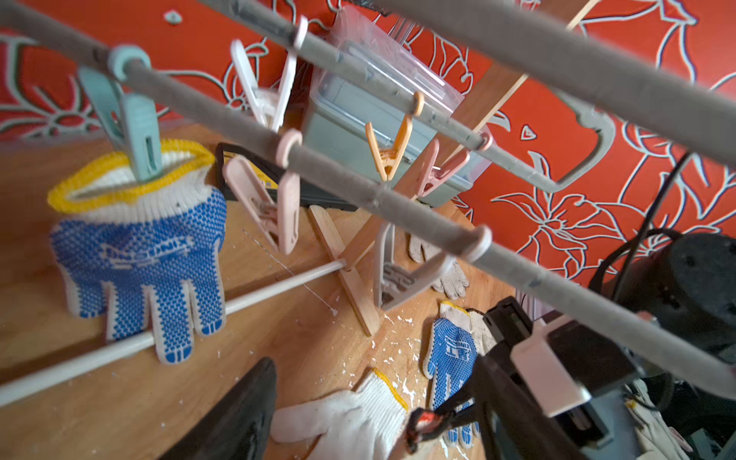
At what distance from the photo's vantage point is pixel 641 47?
53.2 cm

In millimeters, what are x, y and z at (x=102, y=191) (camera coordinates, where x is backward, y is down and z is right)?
(-140, -16, -146)

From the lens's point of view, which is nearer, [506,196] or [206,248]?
[206,248]

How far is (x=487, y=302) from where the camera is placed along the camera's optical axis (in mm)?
618

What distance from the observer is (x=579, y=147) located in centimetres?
64.3

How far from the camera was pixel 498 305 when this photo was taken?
0.736 feet

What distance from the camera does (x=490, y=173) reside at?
77.4 cm

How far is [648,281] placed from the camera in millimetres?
176

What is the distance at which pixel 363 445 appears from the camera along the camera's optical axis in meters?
0.31

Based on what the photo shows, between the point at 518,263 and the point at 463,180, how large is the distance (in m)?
0.56

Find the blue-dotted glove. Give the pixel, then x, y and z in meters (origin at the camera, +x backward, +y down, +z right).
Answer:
[139, 255], at (-0.186, 0.022, -0.168)

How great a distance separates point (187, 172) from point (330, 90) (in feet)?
1.13

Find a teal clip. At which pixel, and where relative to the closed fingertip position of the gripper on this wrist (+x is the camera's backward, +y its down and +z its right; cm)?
[135,135], offset (-3.3, -9.1, -11.9)

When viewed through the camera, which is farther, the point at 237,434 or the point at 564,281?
the point at 564,281

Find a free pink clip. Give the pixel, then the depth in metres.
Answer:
(263, 203), 0.138 metres

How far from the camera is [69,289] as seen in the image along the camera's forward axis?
21.3 centimetres

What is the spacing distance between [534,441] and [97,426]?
1.064ft

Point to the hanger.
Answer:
(358, 187)

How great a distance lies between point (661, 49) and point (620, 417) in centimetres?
82.6

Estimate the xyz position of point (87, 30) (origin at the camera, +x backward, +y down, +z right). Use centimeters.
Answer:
(-27.6, -19.2, -30.6)
